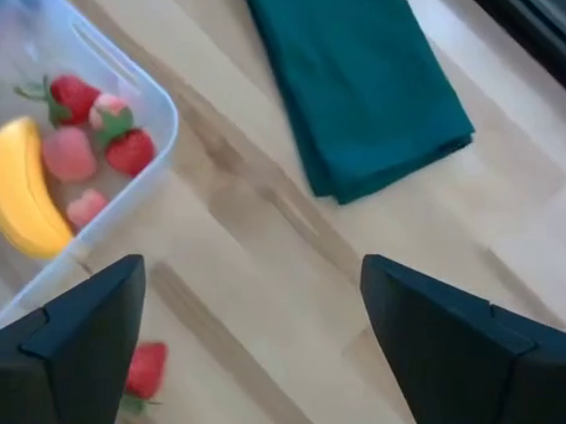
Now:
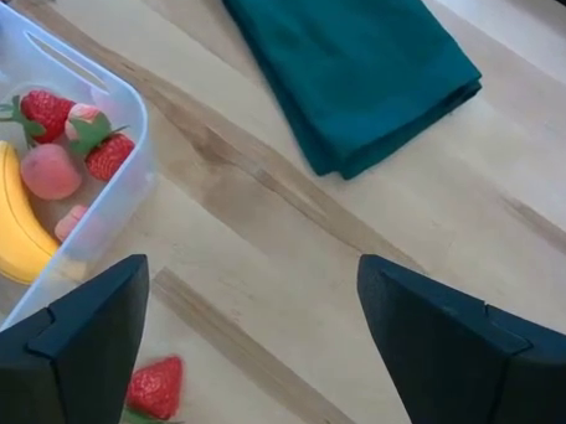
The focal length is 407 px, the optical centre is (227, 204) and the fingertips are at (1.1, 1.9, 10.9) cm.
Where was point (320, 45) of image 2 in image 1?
[336, 77]
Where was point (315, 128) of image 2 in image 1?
[321, 153]
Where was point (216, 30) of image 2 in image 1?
[243, 46]
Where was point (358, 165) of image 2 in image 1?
[353, 193]
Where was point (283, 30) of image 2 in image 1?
[304, 58]
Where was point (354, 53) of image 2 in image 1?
[364, 90]
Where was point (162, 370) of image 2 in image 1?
[148, 354]
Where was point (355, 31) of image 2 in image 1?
[368, 69]
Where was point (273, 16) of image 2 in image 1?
[298, 43]
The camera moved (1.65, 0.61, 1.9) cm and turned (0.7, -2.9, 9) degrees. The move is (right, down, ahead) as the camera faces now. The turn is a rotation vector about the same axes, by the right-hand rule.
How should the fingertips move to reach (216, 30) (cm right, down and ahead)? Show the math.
Same point in image 1: (243, 46)
Lens distortion: small
Corrected for the turn = (243, 46) rotated by (-0.7, 2.9, -9) degrees = (239, 49)
Shift in x = 239 - 216 = 23 px
Pixels from centre = 239 - 227 = 12 px
Depth = (focal length * move right - pixels from centre * move ahead) / shift = (407 * 1.65 - 12 * 1.9) / 23 = (671.55 - 22.8) / 23 = 648.75 / 23 = 28.2 cm
Right of the camera: about -0.7 cm
Down from the camera: about -12.2 cm
Offset = (right, down, depth) - fingertips = (-0.7, -12.2, 28.2) - (1.1, 1.9, 10.9) = (-1.8, -14.1, 17.3) cm
Between the fingers? no
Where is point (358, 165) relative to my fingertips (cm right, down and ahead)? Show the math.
Same point in image 1: (353, 193)
Lens distortion: small
Corrected for the turn = (353, 193) rotated by (-0.7, 2.9, -9) degrees = (373, 176)
Shift in x = 373 - 358 = 15 px
Pixels from centre = 373 - 227 = 146 px
Depth = (focal length * move right - pixels from centre * move ahead) / shift = (407 * 1.65 - 146 * 1.9) / 15 = (671.55 - 277.4) / 15 = 394.15 / 15 = 26.3 cm
Right of the camera = (x - centre x) * depth / focal length = (358 - 227) * 26.3 / 407 = 8.5 cm
Down from the camera = (y - centre y) * depth / focal length = (165 - 204) * 26.3 / 407 = -2.5 cm
Offset = (right, down, depth) - fingertips = (8.5, -2.5, 26.3) - (1.1, 1.9, 10.9) = (7.4, -4.4, 15.4) cm
Between the fingers? no
